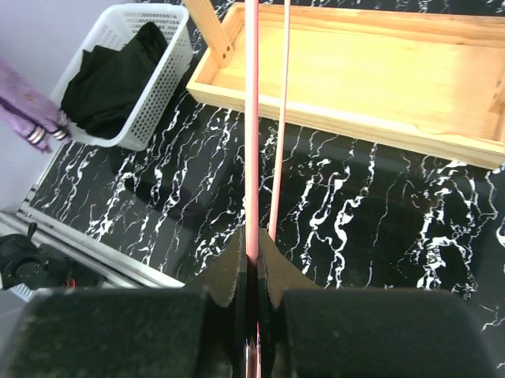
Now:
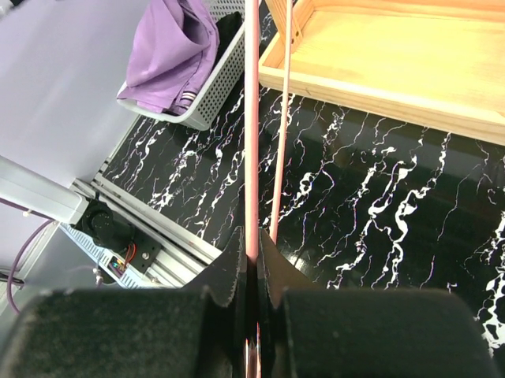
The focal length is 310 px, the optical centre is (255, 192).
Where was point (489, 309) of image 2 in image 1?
hidden
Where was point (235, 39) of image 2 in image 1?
[166, 54]
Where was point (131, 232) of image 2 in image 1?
[68, 266]
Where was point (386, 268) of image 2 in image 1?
[330, 278]
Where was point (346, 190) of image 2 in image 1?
[287, 204]
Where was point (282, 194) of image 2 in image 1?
[226, 212]
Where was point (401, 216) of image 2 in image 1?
[340, 226]
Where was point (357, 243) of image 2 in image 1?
[302, 256]
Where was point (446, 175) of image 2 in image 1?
[376, 183]
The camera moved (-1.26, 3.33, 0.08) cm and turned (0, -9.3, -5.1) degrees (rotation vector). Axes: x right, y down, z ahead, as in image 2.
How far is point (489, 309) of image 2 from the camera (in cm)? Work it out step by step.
Match in image 1: hidden, so can't triangulate
Depth by eye ≈ 38.4 cm
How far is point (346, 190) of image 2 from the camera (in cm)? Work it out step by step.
Match in image 1: (287, 204)
Lens distortion: small
With the camera's turn undone = (287, 204) rotated by (0, 9.3, 5.1) degrees = (338, 210)
Parallax in y = 210 − 190 = 20 px
Pixels from centre = 210 − 192 = 18 px
Depth = (focal length × move down − pixels from centre × move ahead) ÷ parallax = (310 × 3.33 − 18 × 0.08) ÷ 20 = (1032.3 − 1.44) ÷ 20 = 1030.86 ÷ 20 = 51.5 cm
